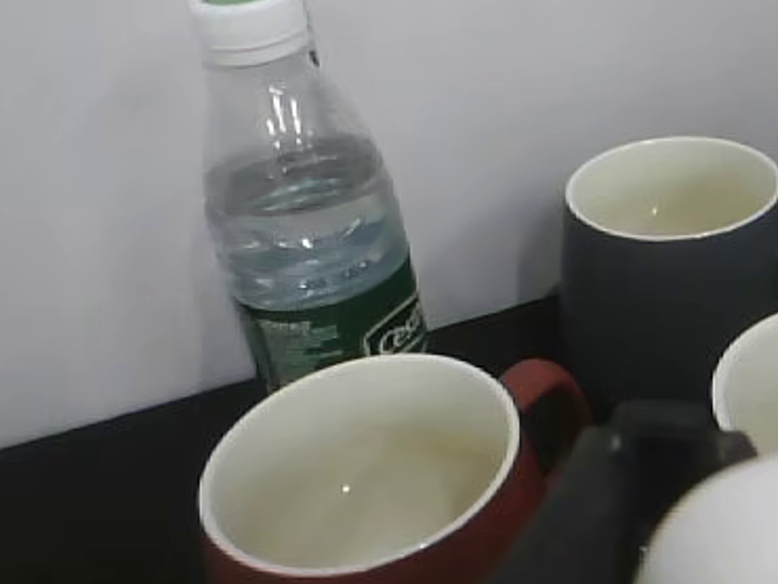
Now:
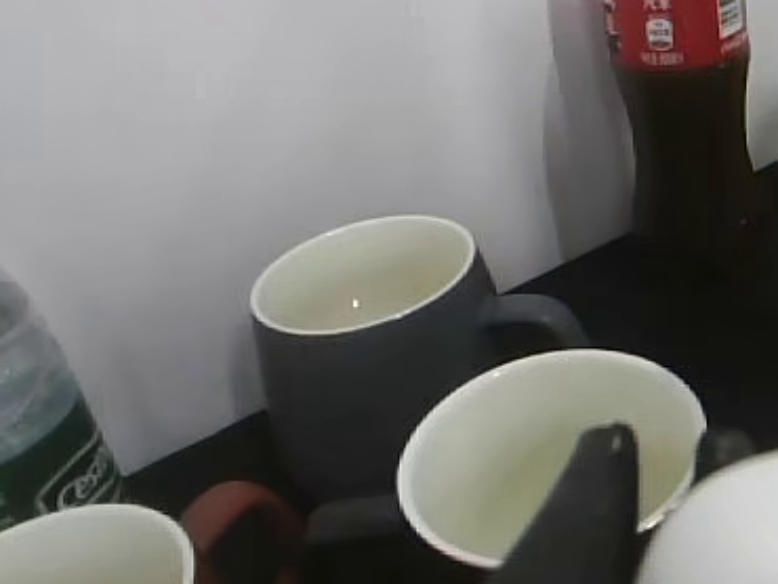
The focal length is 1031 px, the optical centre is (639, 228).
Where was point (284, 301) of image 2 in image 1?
[595, 198]
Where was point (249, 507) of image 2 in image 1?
[556, 385]
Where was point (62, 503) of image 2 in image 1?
[382, 347]
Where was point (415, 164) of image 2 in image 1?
[719, 90]
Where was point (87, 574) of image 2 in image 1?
[413, 415]
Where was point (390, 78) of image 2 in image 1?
[714, 1]
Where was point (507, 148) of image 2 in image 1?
out of view
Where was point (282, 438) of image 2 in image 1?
[571, 329]
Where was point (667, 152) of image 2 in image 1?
out of view
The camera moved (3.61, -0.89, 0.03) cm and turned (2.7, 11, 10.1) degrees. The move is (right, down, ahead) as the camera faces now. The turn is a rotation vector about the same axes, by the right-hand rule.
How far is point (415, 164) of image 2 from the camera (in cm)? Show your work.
Same point in image 1: (719, 90)
Lens distortion: small
Corrected for the turn = (719, 90) rotated by (-2.7, -11, -10.1) degrees = (500, 144)
Shift in x = 500 - 415 = 85 px
Pixels from centre = 500 - 639 = -139 px
Depth = (focal length × move right - pixels from centre × move ahead) / shift = (1031 × 3.61 - (-139) × 0.03) / 85 = (3721.91 - (-4.17)) / 85 = 3726.08 / 85 = 43.8 cm
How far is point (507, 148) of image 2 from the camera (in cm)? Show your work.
Same point in image 1: out of view, so can't triangulate
Depth by eye ≈ 47.1 cm
